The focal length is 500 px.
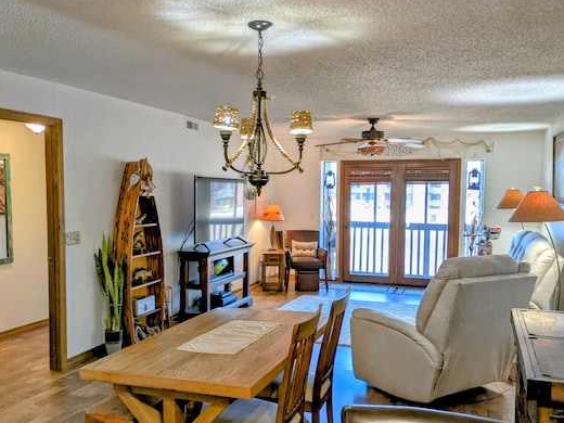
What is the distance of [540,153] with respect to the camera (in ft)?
24.6

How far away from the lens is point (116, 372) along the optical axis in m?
2.12

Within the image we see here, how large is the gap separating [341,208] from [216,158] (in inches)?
104

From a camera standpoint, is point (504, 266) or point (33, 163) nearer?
point (504, 266)

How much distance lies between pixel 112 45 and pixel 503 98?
357 centimetres

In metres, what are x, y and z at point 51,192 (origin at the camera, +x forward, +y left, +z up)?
(4.17, 1.92, 0.16)

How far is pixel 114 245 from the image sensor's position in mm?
4674

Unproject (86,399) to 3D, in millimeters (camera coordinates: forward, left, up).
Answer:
(3592, 1431, -1375)

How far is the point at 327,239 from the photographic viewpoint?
8.55 metres

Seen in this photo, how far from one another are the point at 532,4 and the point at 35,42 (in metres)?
2.71

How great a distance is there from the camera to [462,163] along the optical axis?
25.6 feet

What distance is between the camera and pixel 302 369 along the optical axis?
2254mm

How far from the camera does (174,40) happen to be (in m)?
2.95

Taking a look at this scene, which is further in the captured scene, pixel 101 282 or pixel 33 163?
pixel 33 163

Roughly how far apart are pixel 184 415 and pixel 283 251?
220 inches

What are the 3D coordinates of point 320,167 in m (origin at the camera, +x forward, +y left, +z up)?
(8.56, -0.65, 0.74)

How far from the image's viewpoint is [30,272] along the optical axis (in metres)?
5.51

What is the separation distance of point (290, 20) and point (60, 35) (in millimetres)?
1319

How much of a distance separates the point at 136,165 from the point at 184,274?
1554 millimetres

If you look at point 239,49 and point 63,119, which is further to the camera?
point 63,119

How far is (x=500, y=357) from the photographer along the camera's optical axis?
3.68 m

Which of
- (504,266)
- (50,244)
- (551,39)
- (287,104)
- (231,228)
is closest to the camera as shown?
(551,39)

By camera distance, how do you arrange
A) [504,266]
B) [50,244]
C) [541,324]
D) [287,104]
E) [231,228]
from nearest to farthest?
[541,324] → [504,266] → [50,244] → [287,104] → [231,228]
